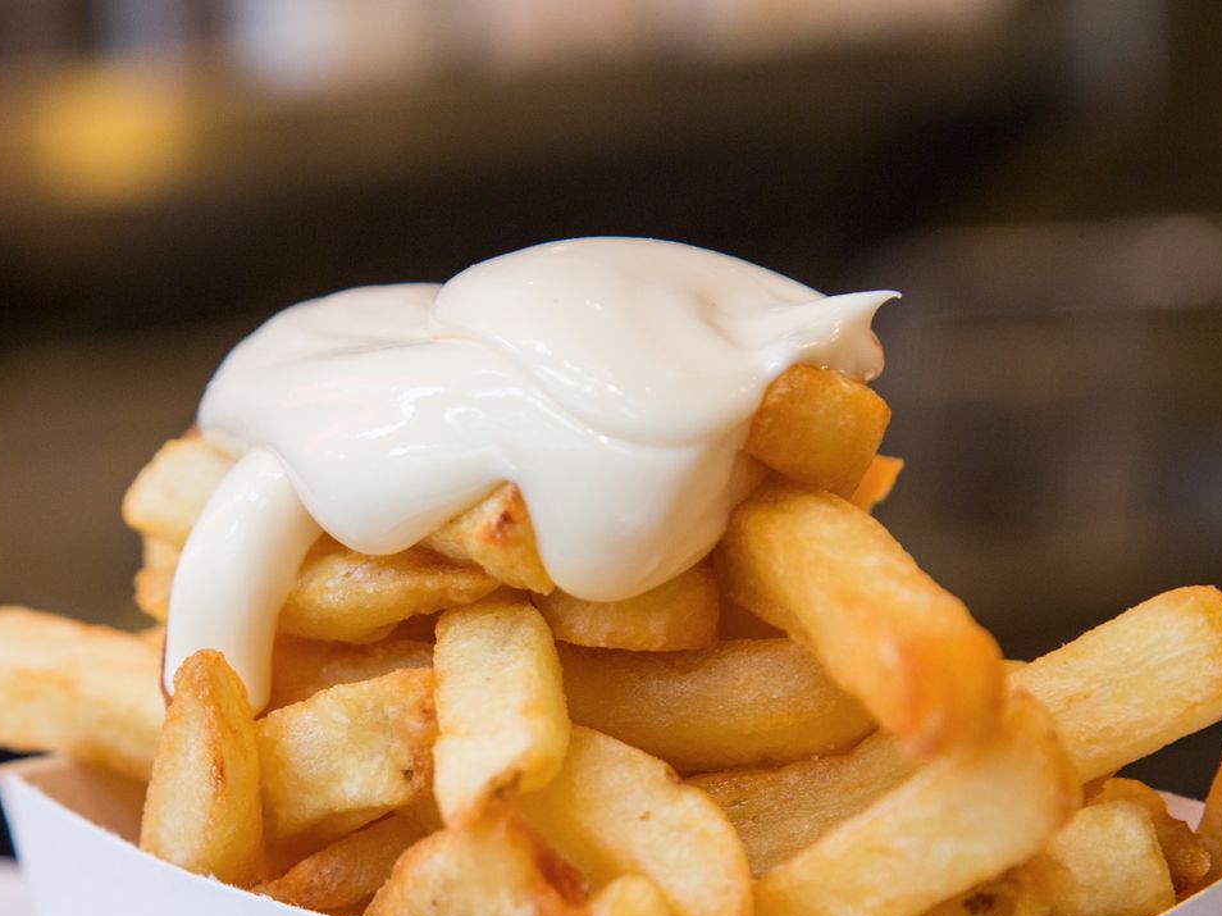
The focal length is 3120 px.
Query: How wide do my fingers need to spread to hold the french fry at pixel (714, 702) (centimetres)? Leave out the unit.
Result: 1.5
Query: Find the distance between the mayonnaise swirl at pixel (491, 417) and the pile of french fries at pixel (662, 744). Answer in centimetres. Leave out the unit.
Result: 4.7
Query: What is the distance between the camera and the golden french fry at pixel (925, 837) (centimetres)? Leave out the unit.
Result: 33.9
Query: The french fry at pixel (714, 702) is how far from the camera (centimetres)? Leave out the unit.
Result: 37.3
